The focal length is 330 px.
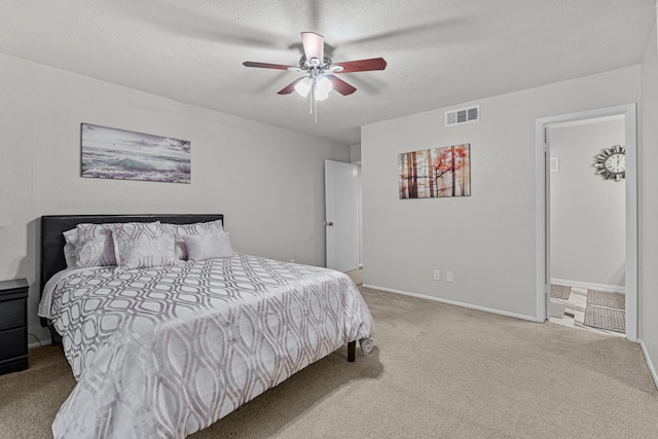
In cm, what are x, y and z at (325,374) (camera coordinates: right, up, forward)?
(-3, -110, 231)

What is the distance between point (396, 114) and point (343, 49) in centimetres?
192

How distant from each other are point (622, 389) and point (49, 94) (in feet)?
16.2

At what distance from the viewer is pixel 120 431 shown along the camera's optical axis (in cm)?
127

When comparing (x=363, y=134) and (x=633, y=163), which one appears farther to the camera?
(x=363, y=134)

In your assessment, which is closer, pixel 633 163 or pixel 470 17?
pixel 470 17

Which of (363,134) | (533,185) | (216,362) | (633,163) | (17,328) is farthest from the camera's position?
(363,134)

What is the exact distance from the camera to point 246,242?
4418mm

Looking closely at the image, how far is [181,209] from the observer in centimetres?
375

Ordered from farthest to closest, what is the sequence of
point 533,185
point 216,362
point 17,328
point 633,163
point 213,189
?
point 213,189 > point 533,185 > point 633,163 > point 17,328 > point 216,362

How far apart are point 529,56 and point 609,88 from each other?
1.00 meters

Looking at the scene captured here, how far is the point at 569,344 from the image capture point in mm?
2791

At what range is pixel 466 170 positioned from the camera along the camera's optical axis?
3.87m

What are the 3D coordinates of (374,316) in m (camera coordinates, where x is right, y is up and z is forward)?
(0.50, -1.05, 3.54)

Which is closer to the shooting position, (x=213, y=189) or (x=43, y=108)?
(x=43, y=108)

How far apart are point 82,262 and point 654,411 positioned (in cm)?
404

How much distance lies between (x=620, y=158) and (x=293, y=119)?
4.54 meters

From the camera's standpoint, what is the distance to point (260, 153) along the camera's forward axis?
461 cm

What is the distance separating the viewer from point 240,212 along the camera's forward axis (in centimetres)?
435

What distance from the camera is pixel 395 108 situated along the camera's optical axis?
402cm

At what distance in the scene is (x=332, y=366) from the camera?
2432 mm

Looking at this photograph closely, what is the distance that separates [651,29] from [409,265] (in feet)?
10.2

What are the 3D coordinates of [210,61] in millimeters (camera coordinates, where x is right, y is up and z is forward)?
(-992, 1322, 2717)
